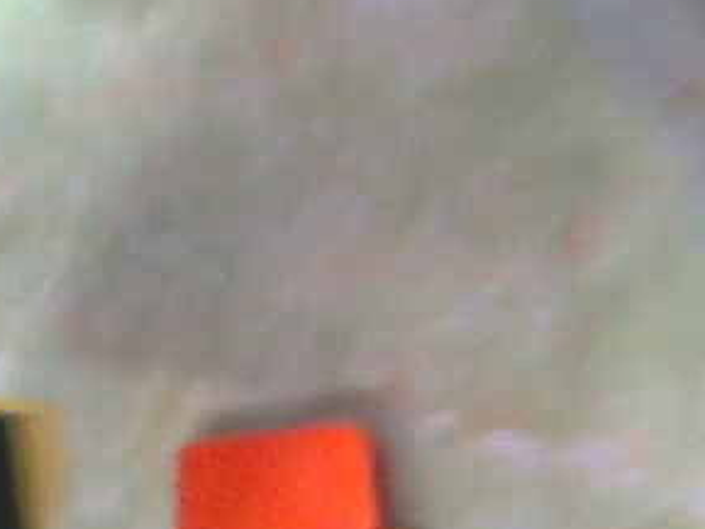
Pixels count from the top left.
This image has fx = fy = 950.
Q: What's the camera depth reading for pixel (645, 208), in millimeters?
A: 243 mm
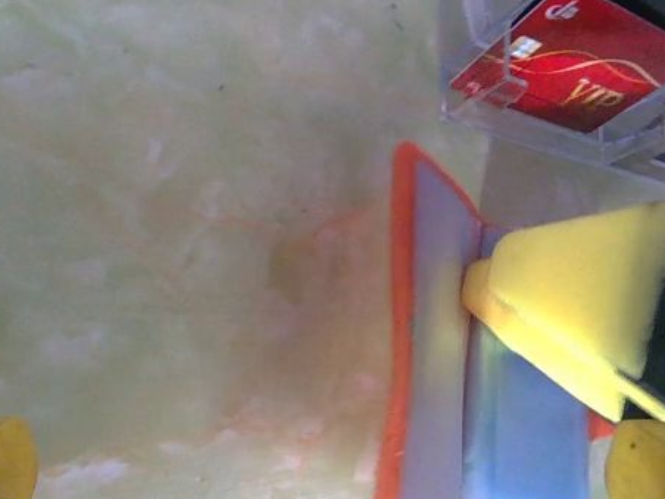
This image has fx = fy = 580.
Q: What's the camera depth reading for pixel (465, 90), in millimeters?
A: 220 mm
